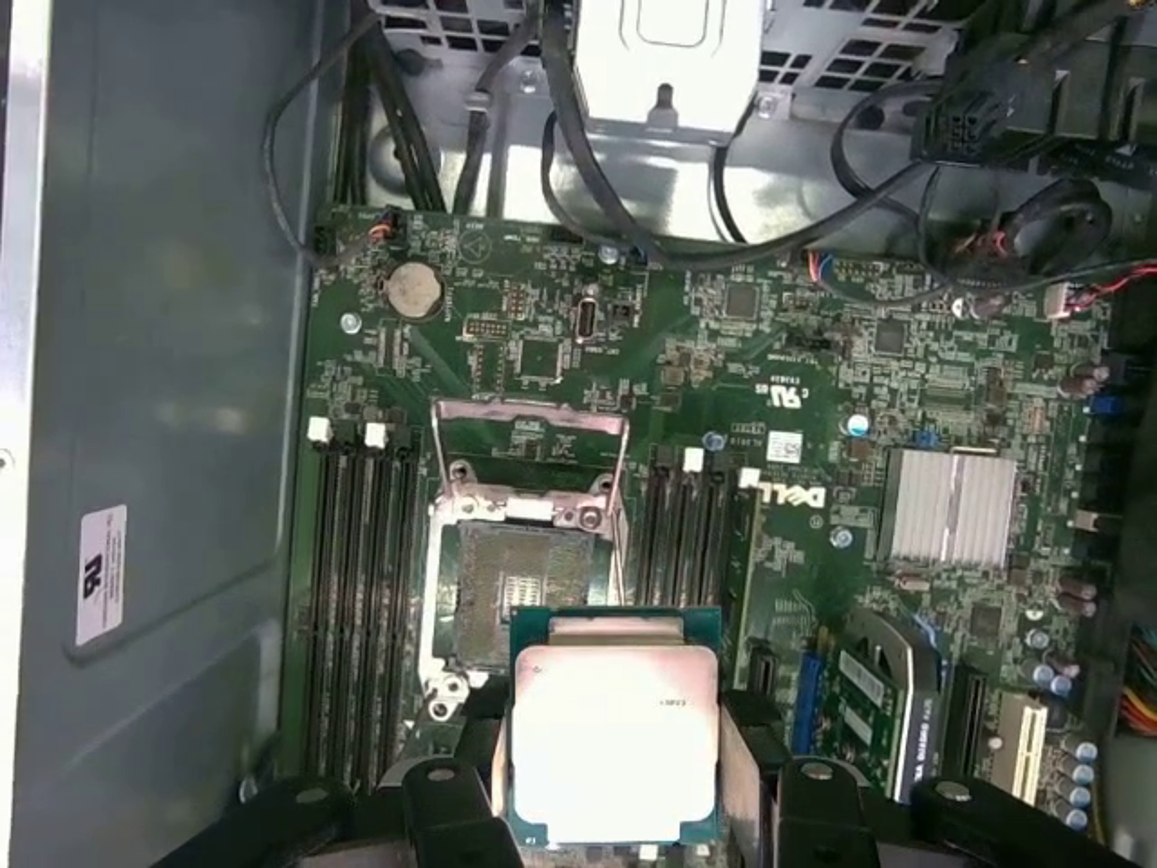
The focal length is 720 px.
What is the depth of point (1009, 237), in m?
0.261
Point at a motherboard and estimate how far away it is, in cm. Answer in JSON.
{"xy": [841, 471], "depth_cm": 27.6}
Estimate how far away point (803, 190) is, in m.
0.284
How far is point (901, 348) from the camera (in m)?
0.274
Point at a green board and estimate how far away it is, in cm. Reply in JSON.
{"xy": [749, 357], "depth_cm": 27.4}
